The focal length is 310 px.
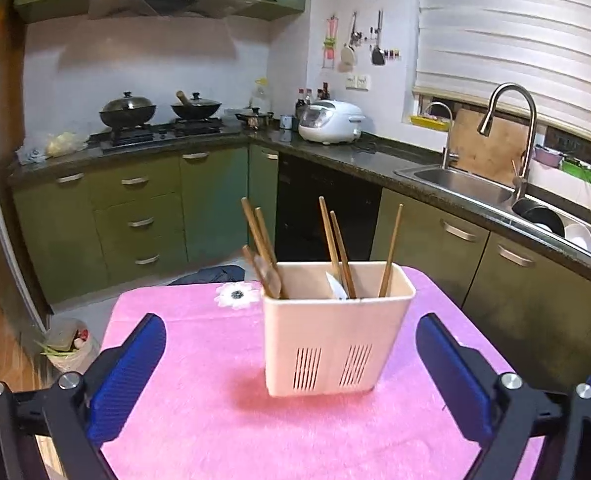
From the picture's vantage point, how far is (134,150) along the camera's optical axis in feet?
4.01

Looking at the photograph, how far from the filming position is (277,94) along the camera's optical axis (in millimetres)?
1998

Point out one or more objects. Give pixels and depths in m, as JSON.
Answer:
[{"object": "white slotted utensil holder", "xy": [338, 334], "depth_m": 0.278}, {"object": "sink", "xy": [461, 178], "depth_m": 1.090}, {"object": "stove", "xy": [128, 138], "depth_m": 1.325}, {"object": "bagged bin", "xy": [68, 343], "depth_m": 0.912}, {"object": "white spoon", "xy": [335, 286], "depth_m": 0.295}, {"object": "rice cooker", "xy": [330, 121], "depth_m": 1.336}]

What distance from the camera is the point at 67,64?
116.9 cm

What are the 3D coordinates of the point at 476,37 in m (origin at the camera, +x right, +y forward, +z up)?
(0.869, 1.019, 0.958)

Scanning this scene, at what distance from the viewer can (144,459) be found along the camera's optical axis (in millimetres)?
227

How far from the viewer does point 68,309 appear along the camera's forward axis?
127.8cm

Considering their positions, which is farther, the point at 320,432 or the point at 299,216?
the point at 299,216

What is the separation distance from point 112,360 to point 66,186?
141.1cm

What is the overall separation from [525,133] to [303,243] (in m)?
1.16

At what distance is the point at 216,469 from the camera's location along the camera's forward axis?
23.5 cm

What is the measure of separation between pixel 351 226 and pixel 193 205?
86.4 cm

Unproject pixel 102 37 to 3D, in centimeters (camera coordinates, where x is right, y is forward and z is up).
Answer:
(-114.5, 123.0, 119.5)

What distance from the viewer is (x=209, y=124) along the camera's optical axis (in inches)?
64.86

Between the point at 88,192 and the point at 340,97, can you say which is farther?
the point at 340,97

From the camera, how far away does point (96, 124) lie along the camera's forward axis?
1445 mm

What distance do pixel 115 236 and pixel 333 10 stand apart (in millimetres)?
1838

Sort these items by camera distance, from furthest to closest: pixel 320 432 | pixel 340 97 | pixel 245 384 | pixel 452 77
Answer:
1. pixel 340 97
2. pixel 452 77
3. pixel 245 384
4. pixel 320 432
